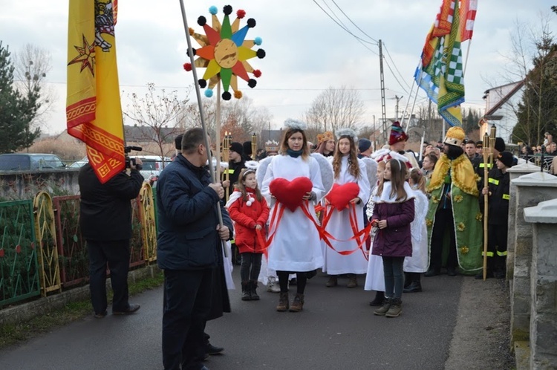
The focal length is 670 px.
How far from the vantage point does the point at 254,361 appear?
18.7 feet

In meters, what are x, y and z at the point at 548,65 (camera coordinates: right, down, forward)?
(9.40, -4.18, 23.27)

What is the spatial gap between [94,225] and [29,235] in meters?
0.72

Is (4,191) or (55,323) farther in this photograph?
(4,191)

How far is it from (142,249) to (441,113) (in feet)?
21.8

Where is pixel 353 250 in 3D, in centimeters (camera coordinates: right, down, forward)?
(103, 90, 920)

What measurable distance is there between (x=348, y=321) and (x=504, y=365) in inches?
78.1

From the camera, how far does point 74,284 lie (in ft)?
26.2

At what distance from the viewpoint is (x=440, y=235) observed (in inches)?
393

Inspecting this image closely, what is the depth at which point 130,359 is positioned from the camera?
579 centimetres

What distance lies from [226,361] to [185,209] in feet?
5.35

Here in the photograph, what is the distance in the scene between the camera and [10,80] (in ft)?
127

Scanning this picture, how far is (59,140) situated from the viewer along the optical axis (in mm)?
66875

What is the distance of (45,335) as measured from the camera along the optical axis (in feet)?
21.7

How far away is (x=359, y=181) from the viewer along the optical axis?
917cm

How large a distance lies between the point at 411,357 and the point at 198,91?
2871 millimetres

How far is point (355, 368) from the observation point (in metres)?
5.45

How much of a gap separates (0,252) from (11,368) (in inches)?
56.8

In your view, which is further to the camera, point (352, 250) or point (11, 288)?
point (352, 250)

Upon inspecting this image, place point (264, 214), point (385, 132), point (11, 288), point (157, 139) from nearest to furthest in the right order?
point (11, 288) < point (264, 214) < point (157, 139) < point (385, 132)

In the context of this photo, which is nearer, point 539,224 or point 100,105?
point 539,224

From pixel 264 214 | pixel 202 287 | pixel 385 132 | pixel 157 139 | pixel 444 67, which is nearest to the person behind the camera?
pixel 202 287

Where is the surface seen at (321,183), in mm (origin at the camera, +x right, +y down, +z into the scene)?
(505, -22, 7898)
